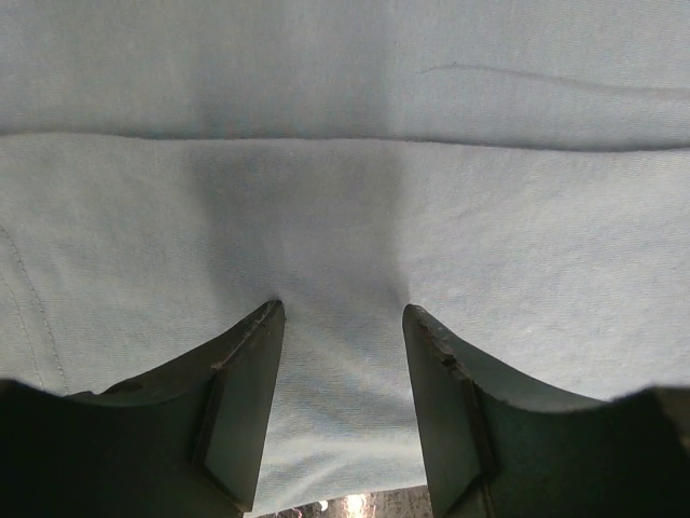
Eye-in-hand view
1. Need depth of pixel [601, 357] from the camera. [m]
0.181 meters
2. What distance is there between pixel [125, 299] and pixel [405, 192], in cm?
10.1 centimeters
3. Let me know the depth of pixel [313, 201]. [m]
0.139 meters
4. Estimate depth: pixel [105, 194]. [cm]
12.8 centimeters
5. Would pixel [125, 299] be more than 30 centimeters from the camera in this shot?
no
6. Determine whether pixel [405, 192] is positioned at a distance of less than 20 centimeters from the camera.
yes
